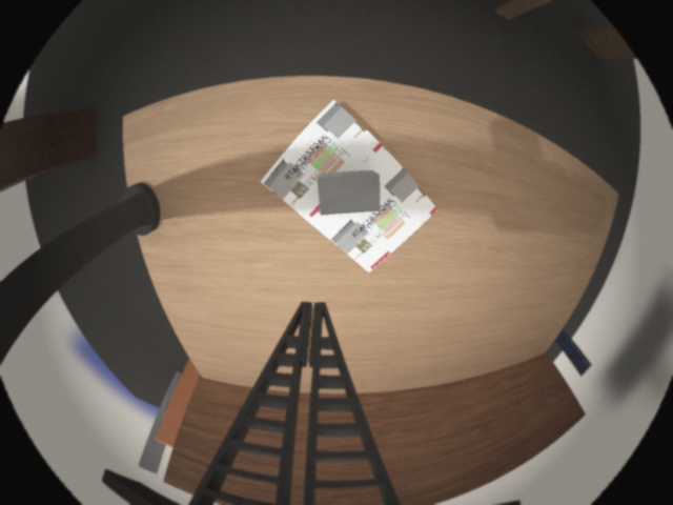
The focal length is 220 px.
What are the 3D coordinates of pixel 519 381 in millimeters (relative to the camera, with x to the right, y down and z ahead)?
(623, 438, 481)

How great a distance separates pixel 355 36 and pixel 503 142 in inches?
40.91

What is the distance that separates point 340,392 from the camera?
516 mm

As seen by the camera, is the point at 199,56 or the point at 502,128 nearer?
the point at 502,128

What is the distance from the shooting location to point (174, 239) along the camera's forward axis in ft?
1.00

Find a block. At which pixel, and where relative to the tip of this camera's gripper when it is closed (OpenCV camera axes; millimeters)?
(348, 192), offset (24, -88, 119)

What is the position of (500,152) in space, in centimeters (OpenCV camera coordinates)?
(25.2, -15.5, 25.3)

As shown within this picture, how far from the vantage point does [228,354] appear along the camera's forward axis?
0.44 meters

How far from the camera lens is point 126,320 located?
158.4 centimetres

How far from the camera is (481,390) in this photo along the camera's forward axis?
48.7cm

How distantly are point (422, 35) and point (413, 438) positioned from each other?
5.421ft

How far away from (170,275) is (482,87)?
62.11 inches

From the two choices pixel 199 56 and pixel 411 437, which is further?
pixel 199 56

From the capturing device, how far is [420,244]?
32.2cm

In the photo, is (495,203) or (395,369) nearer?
(495,203)

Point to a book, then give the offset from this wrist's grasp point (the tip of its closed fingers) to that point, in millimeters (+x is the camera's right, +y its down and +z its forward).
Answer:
(349, 153), offset (27, -143, 140)

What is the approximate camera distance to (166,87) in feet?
2.50

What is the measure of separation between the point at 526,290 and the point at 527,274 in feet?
0.18

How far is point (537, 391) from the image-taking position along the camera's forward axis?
42.1 cm
